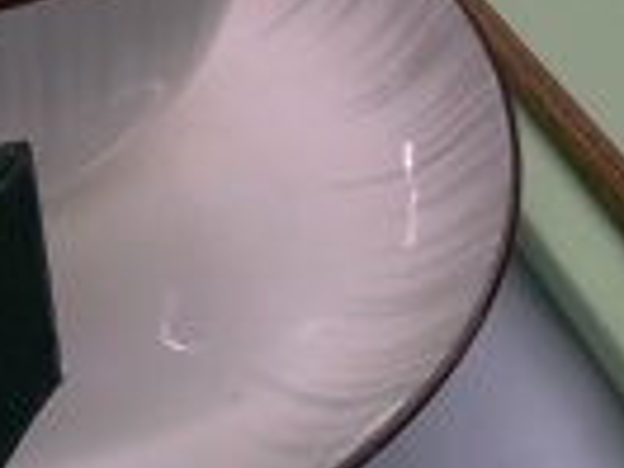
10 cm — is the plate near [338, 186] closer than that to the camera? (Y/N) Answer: N.
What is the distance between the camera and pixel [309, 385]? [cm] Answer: Roughly 15.9 cm.
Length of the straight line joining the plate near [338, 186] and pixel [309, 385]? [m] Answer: Roughly 0.046 m.
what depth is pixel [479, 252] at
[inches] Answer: Roughly 6.3 in.
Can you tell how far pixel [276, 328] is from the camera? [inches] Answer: Roughly 6.7 in.
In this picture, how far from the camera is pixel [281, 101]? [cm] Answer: Roughly 20.7 cm.
